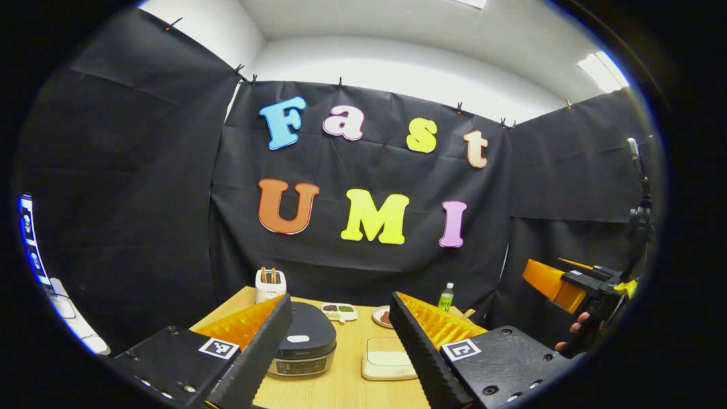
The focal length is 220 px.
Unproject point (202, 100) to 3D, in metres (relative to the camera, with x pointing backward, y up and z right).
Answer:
(-0.731, 0.605, -0.802)

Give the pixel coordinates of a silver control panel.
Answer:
(302, 367)

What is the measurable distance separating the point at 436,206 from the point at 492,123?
0.789 m

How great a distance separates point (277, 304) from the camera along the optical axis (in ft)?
0.383

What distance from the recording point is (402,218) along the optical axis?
3.631 feet

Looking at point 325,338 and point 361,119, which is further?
point 361,119

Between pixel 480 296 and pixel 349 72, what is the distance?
1908mm

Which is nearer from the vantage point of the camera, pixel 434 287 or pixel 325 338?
pixel 325 338

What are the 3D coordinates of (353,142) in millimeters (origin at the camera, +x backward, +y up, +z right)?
(-1103, 377, -52)

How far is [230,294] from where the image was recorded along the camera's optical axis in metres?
0.968

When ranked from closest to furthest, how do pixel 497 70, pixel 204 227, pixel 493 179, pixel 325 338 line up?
pixel 325 338 < pixel 204 227 < pixel 493 179 < pixel 497 70

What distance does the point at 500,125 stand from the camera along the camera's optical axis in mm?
1151

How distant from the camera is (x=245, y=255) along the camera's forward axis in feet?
3.223

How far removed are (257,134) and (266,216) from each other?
1.728 feet

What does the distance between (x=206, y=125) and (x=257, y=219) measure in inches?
25.51

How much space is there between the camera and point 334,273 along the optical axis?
105.2cm

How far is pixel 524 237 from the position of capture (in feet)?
3.273

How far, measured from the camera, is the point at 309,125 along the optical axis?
1068mm

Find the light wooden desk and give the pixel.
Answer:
(336, 389)
